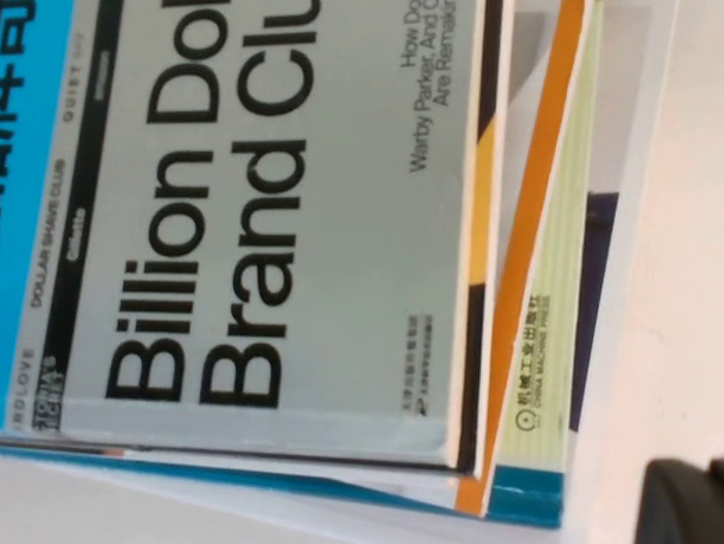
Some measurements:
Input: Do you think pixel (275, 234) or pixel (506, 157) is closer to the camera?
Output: pixel (275, 234)
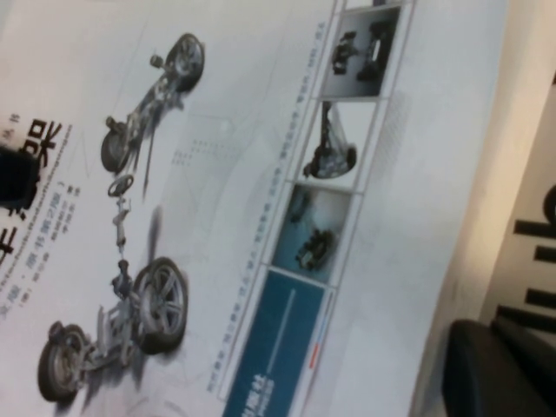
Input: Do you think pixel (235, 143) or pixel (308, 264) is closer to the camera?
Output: pixel (308, 264)
